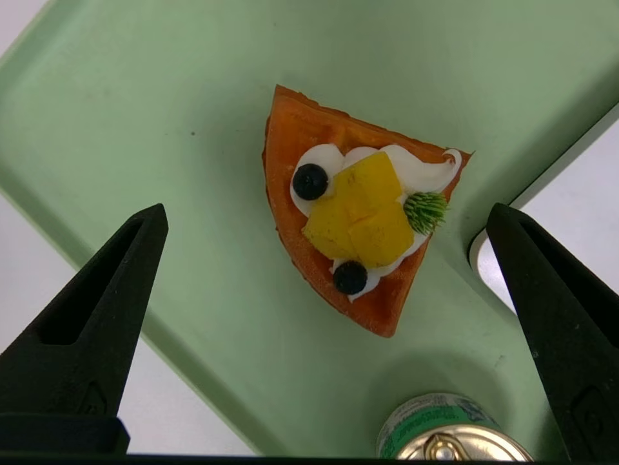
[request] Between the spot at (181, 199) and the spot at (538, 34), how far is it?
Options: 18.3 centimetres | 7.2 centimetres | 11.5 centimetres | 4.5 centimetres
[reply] 18.3 centimetres
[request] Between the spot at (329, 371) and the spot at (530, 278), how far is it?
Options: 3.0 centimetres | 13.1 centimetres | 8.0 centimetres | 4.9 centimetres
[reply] 13.1 centimetres
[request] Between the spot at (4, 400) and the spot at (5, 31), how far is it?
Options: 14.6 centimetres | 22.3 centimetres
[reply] 22.3 centimetres
